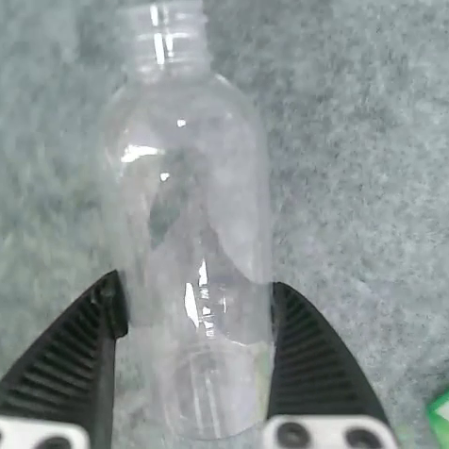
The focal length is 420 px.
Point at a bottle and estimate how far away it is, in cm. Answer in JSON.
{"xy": [183, 170], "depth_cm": 14.6}
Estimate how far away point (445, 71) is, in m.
0.181
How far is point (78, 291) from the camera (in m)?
0.167
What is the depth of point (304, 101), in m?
0.172
